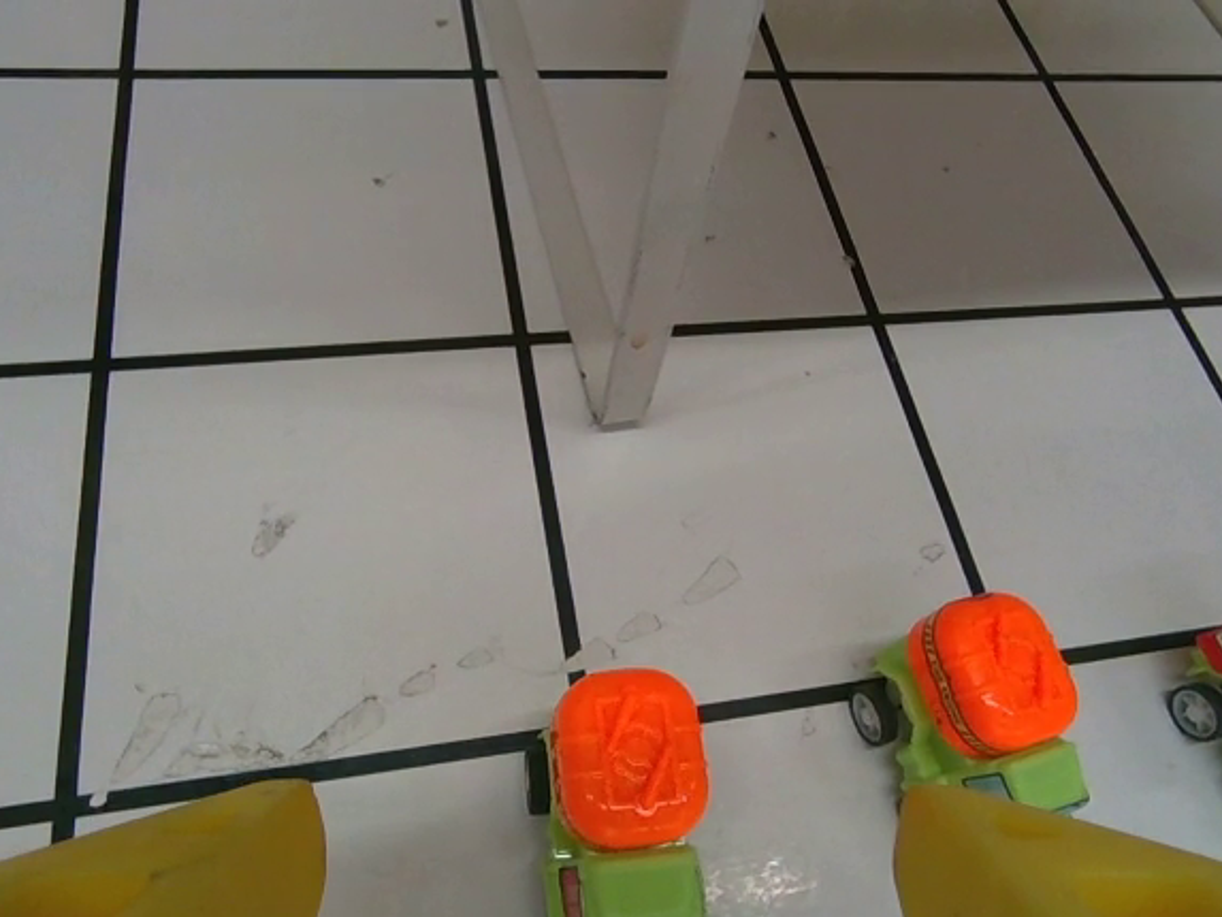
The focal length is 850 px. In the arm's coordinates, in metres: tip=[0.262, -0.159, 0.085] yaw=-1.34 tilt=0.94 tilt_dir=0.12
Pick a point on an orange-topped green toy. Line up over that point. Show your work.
Orange-topped green toy: pixel (617, 766)
Spot straight below the gripper: (553, 867)
Gap right in the image ≈ 0.008 m
Gap up in the image ≈ 0.015 m
Image right, in the arm's axes = (cos(yaw), sin(yaw)) = (cos(-1.34), sin(-1.34)) = (0.229, -0.973)
Image up, in the arm's axes = (-sin(yaw), cos(yaw)) = (0.973, 0.229)
Move = gap right × image right + gap up × image up = 0.008 × (0.229, -0.973) + 0.015 × (0.973, 0.229) = (0.016, -0.004) m
Goal = tip + move = (0.262, -0.159) + (0.016, -0.004) = (0.278, -0.163) m
Length of the move = √(0.016² + (-0.004)²) = 0.016 m
Lined up to begin with (within 0.02 m)? 0.016 < 0.02, so yes
